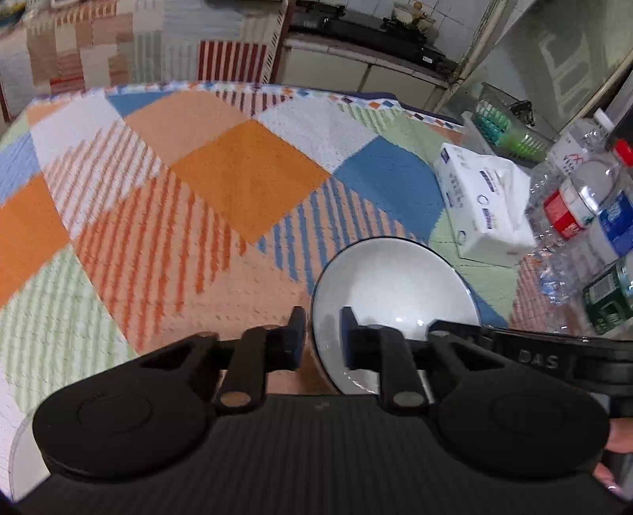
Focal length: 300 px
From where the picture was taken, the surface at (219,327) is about 0.190 meters away.
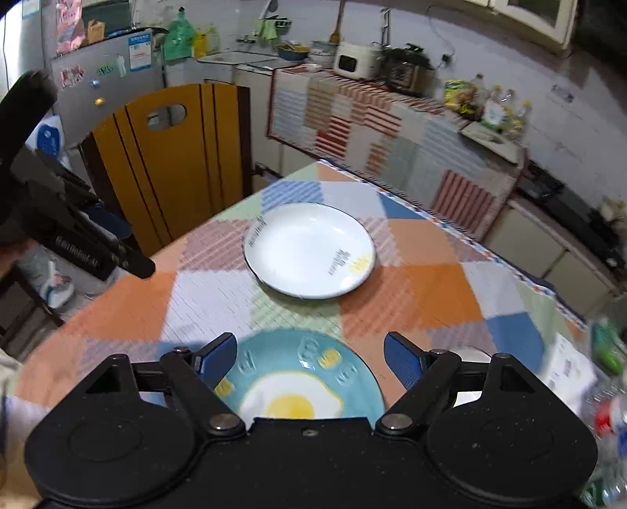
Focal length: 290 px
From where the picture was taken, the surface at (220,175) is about 0.670 meters away.
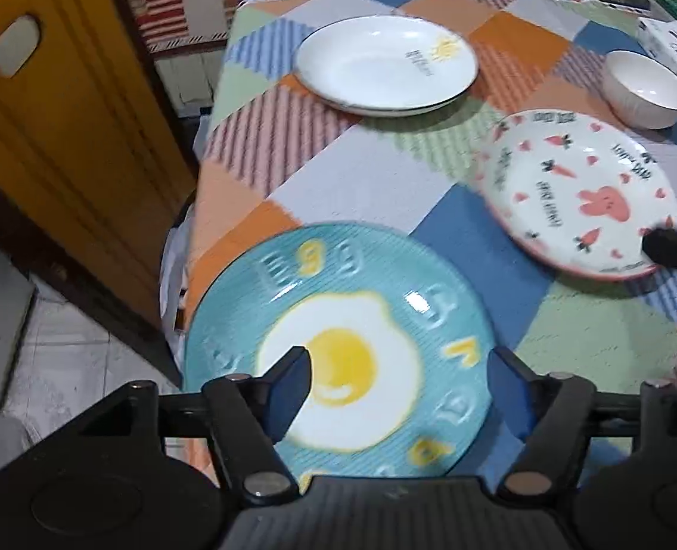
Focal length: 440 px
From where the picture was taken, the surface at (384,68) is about 0.468 meters away.
